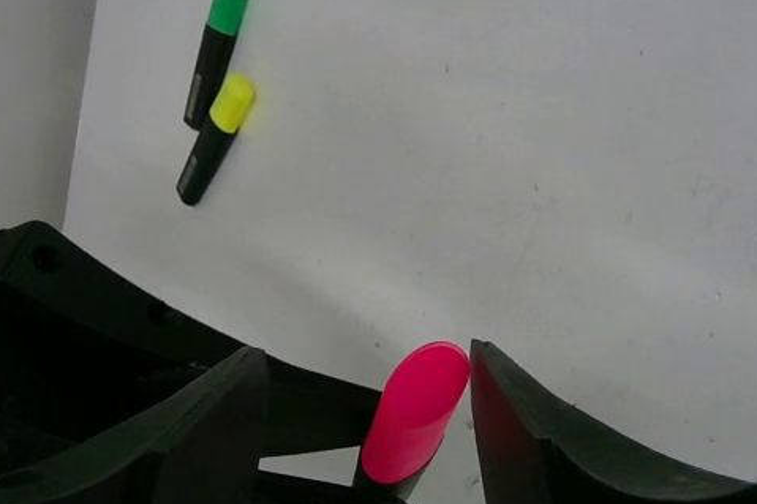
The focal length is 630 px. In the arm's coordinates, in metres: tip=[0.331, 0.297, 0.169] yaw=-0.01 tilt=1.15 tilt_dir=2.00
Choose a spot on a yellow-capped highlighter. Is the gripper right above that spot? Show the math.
Yellow-capped highlighter: at (234, 98)
Spot straight below the gripper: (616, 346)
Offset right in the picture ≈ -0.237 m
Offset up in the picture ≈ 0.161 m
Picture right, in the arm's axes = (cos(yaw), sin(yaw)) = (cos(-0.01), sin(-0.01)) = (1.000, -0.010)
Picture up, in the arm's axes = (-sin(yaw), cos(yaw)) = (0.010, 1.000)
Move = offset right * picture right + offset up * picture up = -0.237 * (1.000, -0.010) + 0.161 * (0.010, 1.000) = (-0.235, 0.163) m
New position = tip + move = (0.331, 0.297) + (-0.235, 0.163) = (0.096, 0.460) m
Distance to move = sqrt((-0.235)^2 + 0.163^2) = 0.286 m
Lined up (within 0.02 m)? 0.286 >= 0.02, so no
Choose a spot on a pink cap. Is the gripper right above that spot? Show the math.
Pink cap: at (424, 389)
Spot straight below the gripper: (616, 346)
Offset right in the picture ≈ 0.014 m (measured parallel to the ground, though from here the point appears left of the landing spot)
Offset up in the picture ≈ -0.008 m
Picture right, in the arm's axes = (cos(yaw), sin(yaw)) = (cos(-0.01), sin(-0.01)) = (1.000, -0.010)
Picture up, in the arm's axes = (-sin(yaw), cos(yaw)) = (0.010, 1.000)
Move = offset right * picture right + offset up * picture up = 0.014 * (1.000, -0.010) + (-0.008) * (0.010, 1.000) = (0.014, -0.008) m
New position = tip + move = (0.331, 0.297) + (0.014, -0.008) = (0.345, 0.289) m
Distance to move = sqrt(0.014^2 + (-0.008)^2) = 0.016 m
Lined up (within 0.02 m)? 0.016 < 0.02, so yes
